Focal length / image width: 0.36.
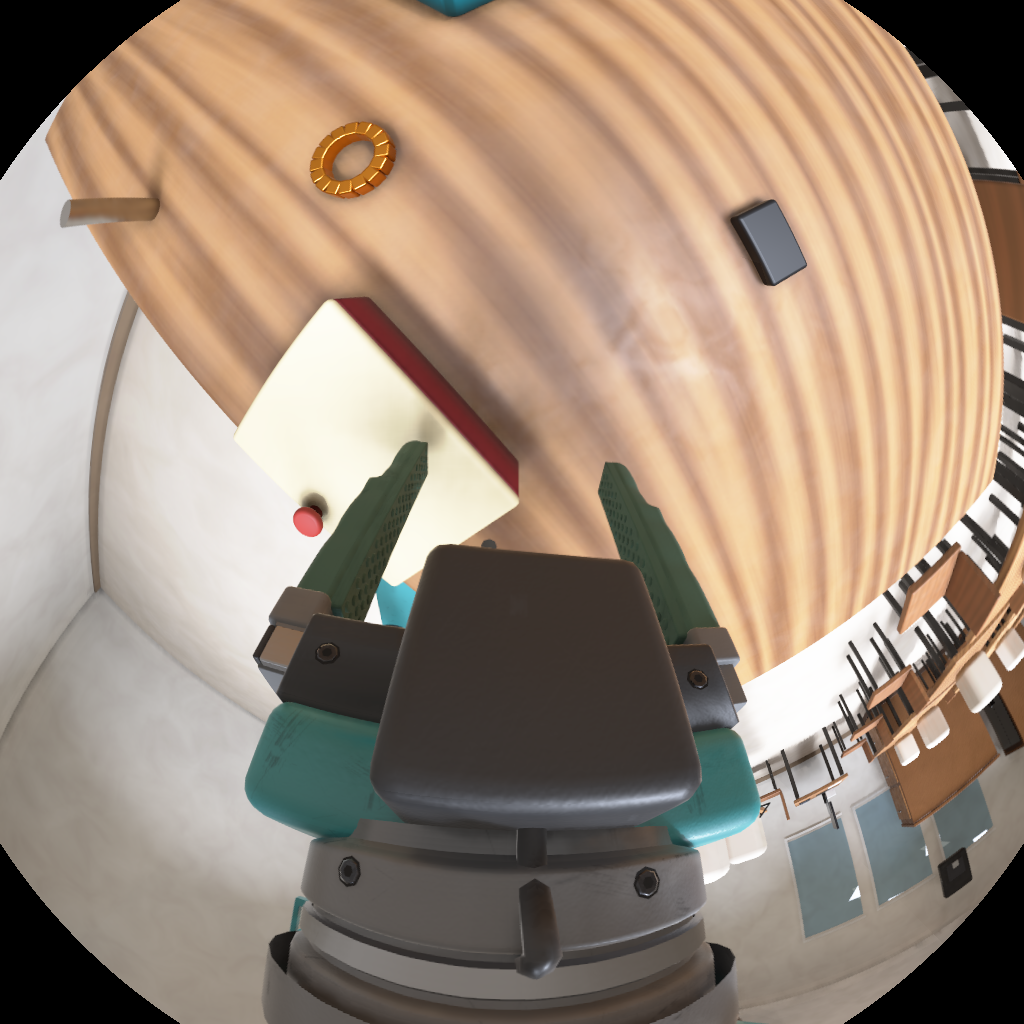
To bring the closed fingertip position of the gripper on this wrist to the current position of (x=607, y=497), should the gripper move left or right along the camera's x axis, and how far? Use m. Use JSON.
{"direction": "right", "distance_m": 0.040}

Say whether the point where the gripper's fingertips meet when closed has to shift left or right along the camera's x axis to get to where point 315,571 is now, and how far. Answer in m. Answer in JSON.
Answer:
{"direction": "left", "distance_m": 0.052}

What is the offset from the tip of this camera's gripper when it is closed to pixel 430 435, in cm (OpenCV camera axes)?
(-4.2, -1.7, 1.0)

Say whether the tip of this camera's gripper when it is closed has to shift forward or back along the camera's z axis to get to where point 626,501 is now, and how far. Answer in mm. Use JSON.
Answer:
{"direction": "back", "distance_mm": 33}

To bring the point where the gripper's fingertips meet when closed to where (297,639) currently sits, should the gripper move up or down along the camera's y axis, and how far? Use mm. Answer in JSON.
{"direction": "down", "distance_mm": 47}

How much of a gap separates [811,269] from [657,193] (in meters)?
0.123

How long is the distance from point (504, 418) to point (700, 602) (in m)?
0.169

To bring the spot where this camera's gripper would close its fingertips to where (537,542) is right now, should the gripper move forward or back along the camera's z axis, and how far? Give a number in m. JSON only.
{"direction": "forward", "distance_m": 0.111}

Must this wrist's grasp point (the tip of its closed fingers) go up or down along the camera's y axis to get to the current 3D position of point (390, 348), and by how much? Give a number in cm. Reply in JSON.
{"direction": "up", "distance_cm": 6.2}

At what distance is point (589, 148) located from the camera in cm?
13.1

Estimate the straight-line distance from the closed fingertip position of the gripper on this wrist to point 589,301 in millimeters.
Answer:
110

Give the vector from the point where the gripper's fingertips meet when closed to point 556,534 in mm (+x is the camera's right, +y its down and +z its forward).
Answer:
(32, 38, 107)

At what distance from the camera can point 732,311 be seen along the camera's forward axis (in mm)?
179

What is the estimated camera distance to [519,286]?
0.594 feet

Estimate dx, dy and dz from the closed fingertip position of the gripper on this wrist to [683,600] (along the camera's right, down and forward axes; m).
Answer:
(0.045, 0.044, -0.078)

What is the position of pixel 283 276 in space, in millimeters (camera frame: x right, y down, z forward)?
(-146, -151, 169)

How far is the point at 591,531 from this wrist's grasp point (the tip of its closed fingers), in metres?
0.125

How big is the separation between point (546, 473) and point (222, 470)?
1.383 meters

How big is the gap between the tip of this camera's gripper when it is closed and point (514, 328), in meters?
0.090

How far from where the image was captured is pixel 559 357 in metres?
0.204
